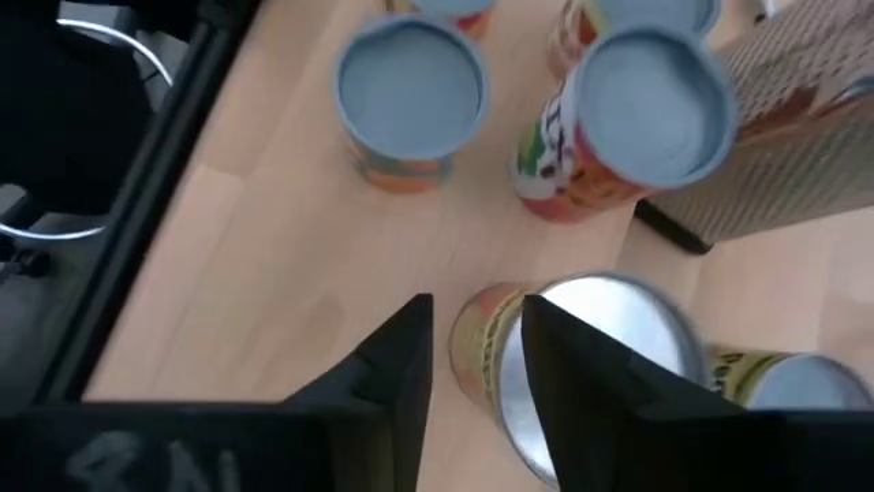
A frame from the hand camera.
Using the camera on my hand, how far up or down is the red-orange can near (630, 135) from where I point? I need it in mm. up by 36
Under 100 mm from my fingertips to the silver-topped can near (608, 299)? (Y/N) Y
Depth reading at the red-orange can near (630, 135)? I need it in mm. 166
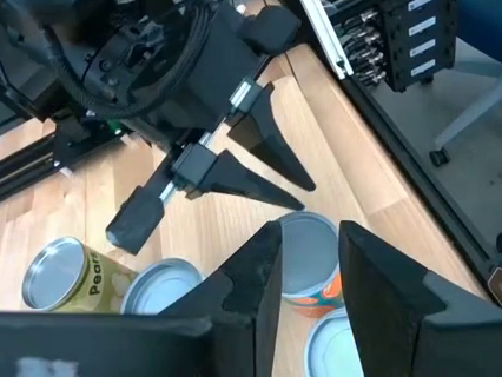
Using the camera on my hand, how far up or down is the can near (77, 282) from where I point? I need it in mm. down by 150
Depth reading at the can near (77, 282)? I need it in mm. 330
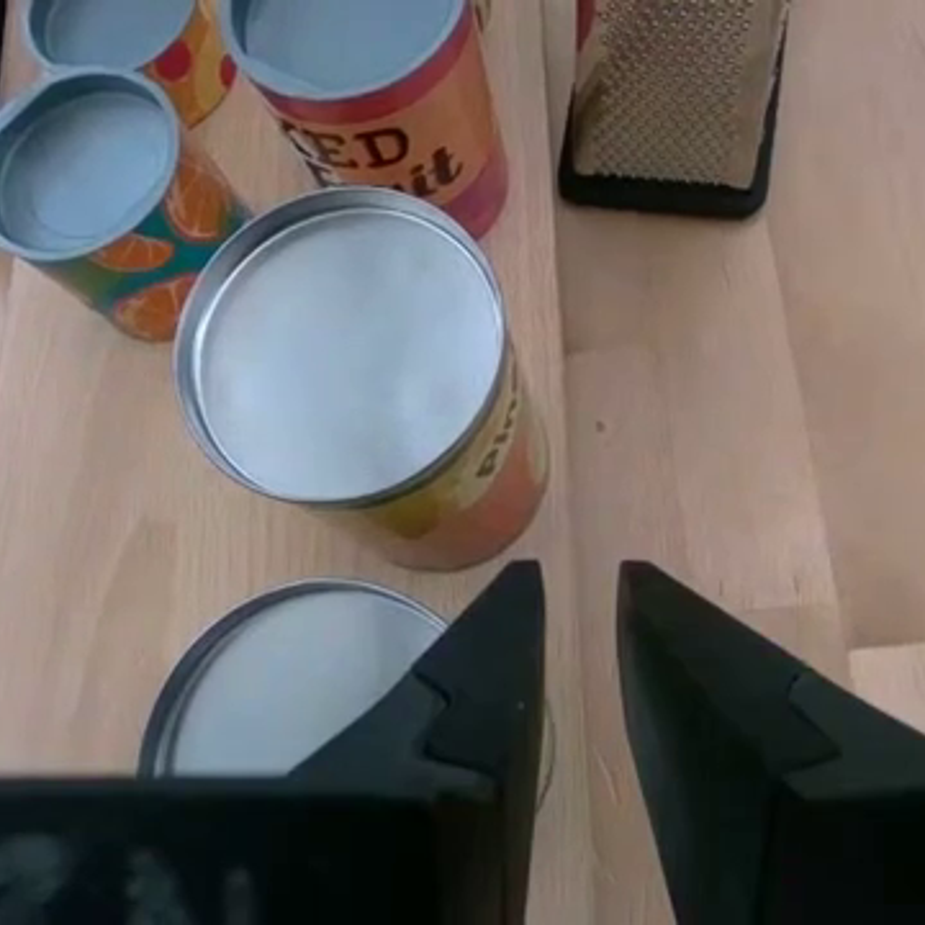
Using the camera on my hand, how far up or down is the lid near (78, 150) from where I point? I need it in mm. up by 56
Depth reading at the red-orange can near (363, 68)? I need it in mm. 206
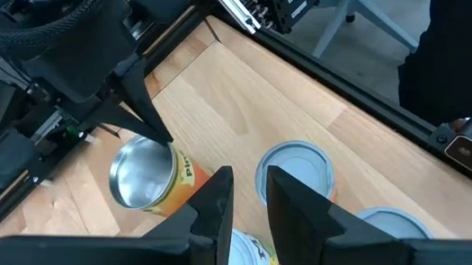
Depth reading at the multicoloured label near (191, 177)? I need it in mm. 267
